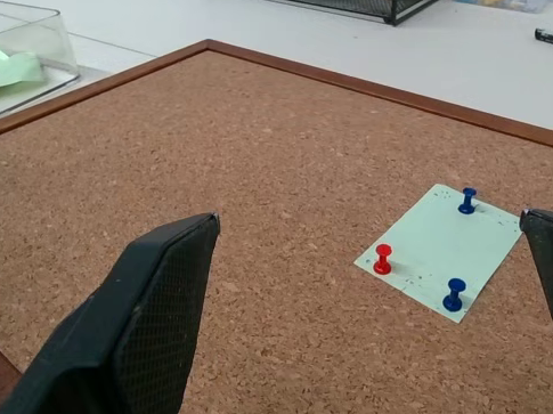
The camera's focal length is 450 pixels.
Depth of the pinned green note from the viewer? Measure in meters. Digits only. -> 0.20
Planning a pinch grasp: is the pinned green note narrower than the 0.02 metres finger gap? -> no
